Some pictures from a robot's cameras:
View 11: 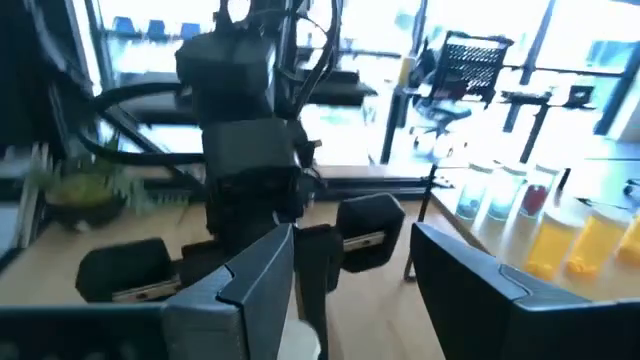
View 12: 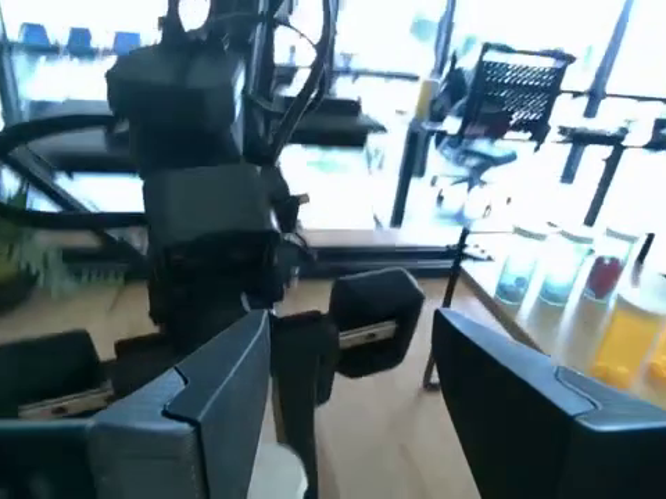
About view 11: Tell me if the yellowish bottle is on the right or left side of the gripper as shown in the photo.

right

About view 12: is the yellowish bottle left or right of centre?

right

